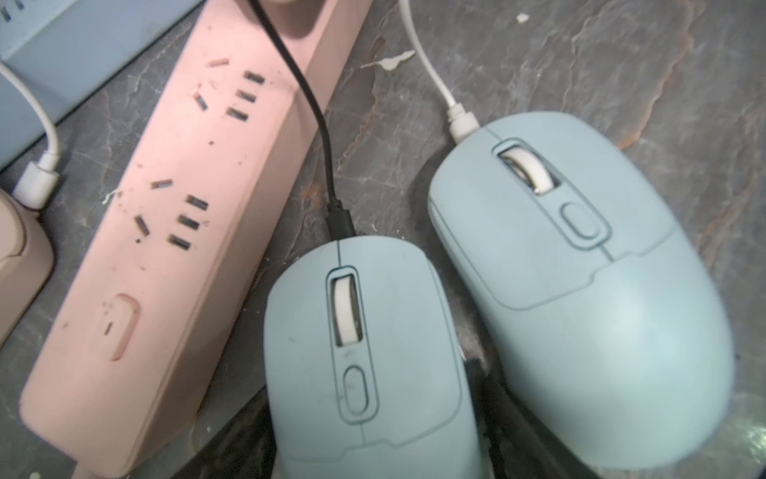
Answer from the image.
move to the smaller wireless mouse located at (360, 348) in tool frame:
left by 0.2in, up by 1.3in, back by 0.5in
